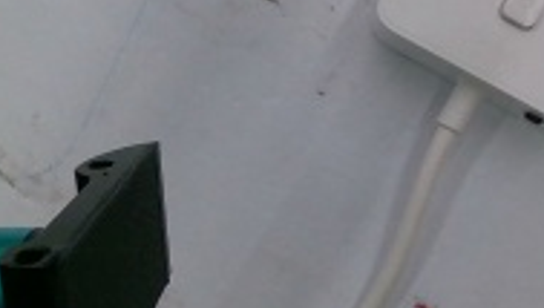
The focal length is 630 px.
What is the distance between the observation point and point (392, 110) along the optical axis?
0.231 meters

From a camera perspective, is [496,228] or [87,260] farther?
[496,228]

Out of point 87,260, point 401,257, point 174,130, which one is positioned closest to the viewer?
point 87,260

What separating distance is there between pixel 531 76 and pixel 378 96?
0.056 metres

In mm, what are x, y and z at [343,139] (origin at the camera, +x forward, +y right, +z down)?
(233, 27, -5)

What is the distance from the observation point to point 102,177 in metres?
0.101

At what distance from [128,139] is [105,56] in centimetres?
3.3

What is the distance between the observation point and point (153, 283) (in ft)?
0.380

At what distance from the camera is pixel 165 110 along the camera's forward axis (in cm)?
24.3

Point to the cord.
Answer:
(387, 277)

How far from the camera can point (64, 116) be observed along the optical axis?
0.814 feet

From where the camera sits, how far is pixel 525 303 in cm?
22.4

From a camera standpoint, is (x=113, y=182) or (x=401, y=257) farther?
(x=401, y=257)

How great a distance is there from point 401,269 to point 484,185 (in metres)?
0.044

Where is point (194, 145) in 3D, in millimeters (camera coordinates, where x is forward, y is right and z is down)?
(241, -29, -3)

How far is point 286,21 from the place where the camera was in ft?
0.775

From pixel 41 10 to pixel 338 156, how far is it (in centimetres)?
12.7

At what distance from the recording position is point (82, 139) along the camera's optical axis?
24.8 cm
